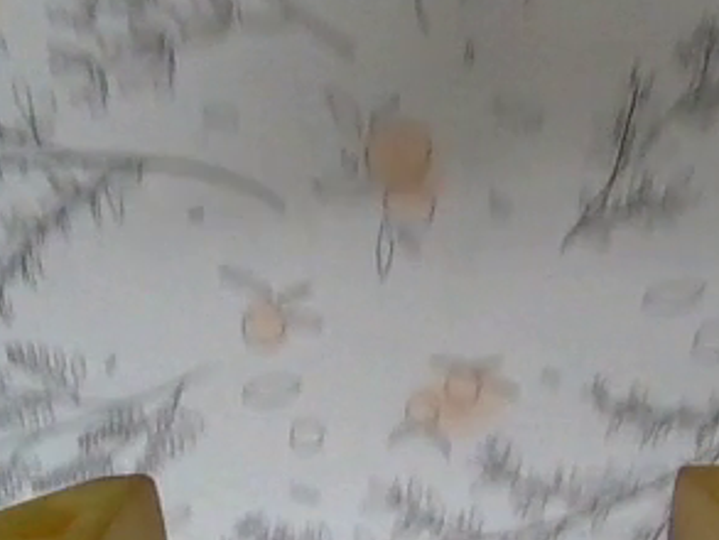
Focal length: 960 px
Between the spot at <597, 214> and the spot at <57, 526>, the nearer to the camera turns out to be the spot at <57, 526>.
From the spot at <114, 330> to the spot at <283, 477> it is 4.4 cm.
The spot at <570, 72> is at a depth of 17.9 cm.
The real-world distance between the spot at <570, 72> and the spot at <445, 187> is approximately 3.3 cm.
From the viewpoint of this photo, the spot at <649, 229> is 18.0 cm away.
